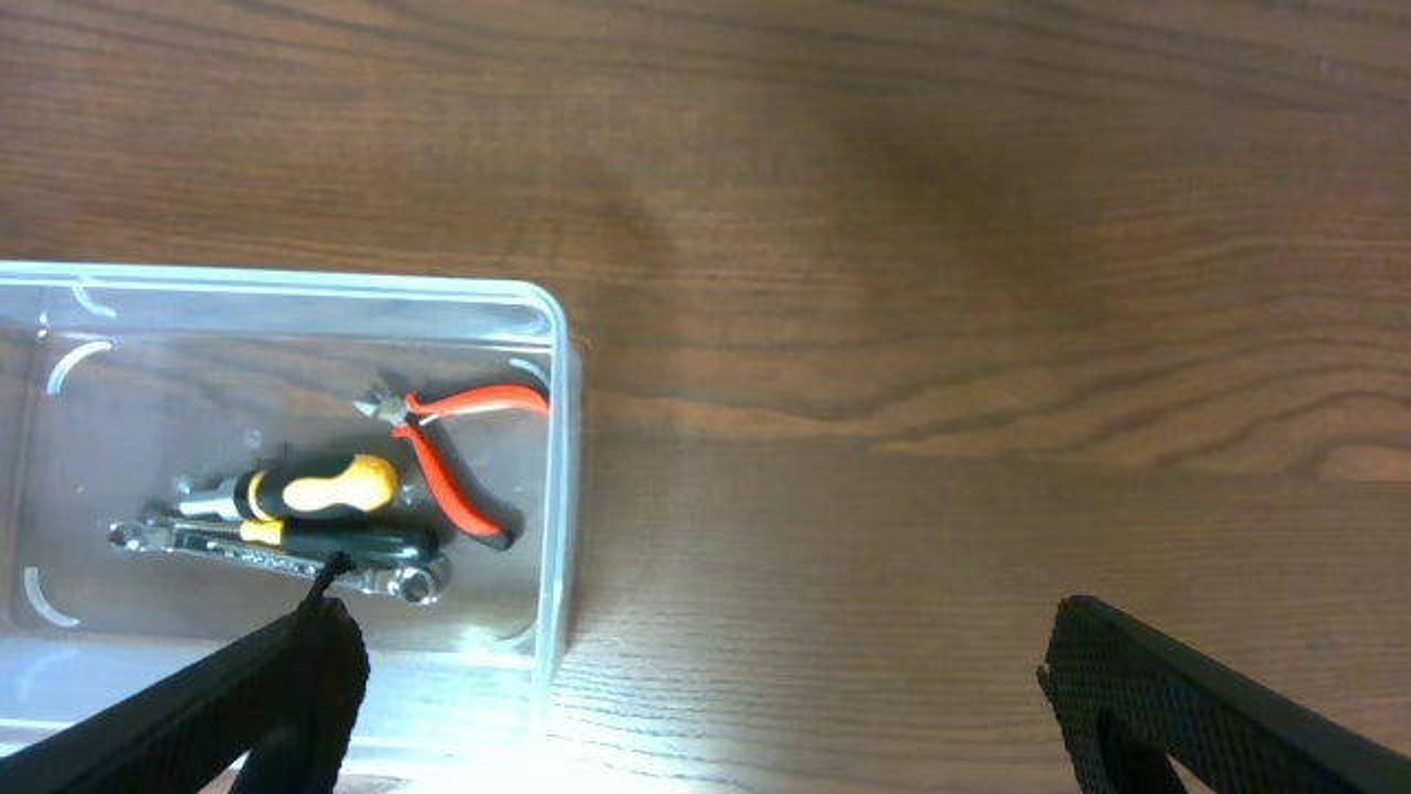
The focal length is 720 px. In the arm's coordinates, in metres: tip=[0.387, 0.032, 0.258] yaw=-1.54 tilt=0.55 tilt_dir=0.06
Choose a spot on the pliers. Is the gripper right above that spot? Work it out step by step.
Pliers: pixel (404, 411)
Where the gripper would land: (711, 529)
Error right in the picture ≈ -0.157 m
Error up in the picture ≈ 0.058 m
Picture right, in the arm's axes = (cos(yaw), sin(yaw)) = (cos(-1.54), sin(-1.54)) = (0.031, -1.000)
Picture up, in the arm's axes = (-sin(yaw), cos(yaw)) = (1.000, 0.031)
Move = error right × picture right + error up × picture up = -0.157 × (0.031, -1.000) + 0.058 × (1.000, 0.031) = (0.053, 0.159) m
Goal = tip + move = (0.387, 0.032) + (0.053, 0.159) = (0.440, 0.191) m
Length of the move = √(0.053² + 0.159²) = 0.168 m
Lined up (within 0.02 m)? 0.168 ≥ 0.02, so no
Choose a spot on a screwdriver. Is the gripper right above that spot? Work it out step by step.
Screwdriver: pixel (336, 486)
Where the gripper would land: (711, 529)
Error right in the picture ≈ -0.180 m
Error up in the picture ≈ 0.019 m
Picture right, in the arm's axes = (cos(yaw), sin(yaw)) = (cos(-1.54), sin(-1.54)) = (0.031, -1.000)
Picture up, in the arm's axes = (-sin(yaw), cos(yaw)) = (1.000, 0.031)
Move = error right × picture right + error up × picture up = -0.180 × (0.031, -1.000) + 0.019 × (1.000, 0.031) = (0.013, 0.181) m
Goal = tip + move = (0.387, 0.032) + (0.013, 0.181) = (0.400, 0.213) m
Length of the move = √(0.013² + 0.181²) = 0.181 m
Lined up (within 0.02 m)? 0.181 ≥ 0.02, so no
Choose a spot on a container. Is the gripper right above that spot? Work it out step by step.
Container: pixel (188, 373)
Where the gripper would land: (711, 529)
Error right in the picture ≈ -0.276 m
Error up in the picture ≈ 0.077 m
Picture right, in the arm's axes = (cos(yaw), sin(yaw)) = (cos(-1.54), sin(-1.54)) = (0.031, -1.000)
Picture up, in the arm's axes = (-sin(yaw), cos(yaw)) = (1.000, 0.031)
Move = error right × picture right + error up × picture up = -0.276 × (0.031, -1.000) + 0.077 × (1.000, 0.031) = (0.068, 0.278) m
Goal = tip + move = (0.387, 0.032) + (0.068, 0.278) = (0.455, 0.310) m
Length of the move = √(0.068² + 0.278²) = 0.286 m
Lined up (within 0.02 m)? 0.286 ≥ 0.02, so no
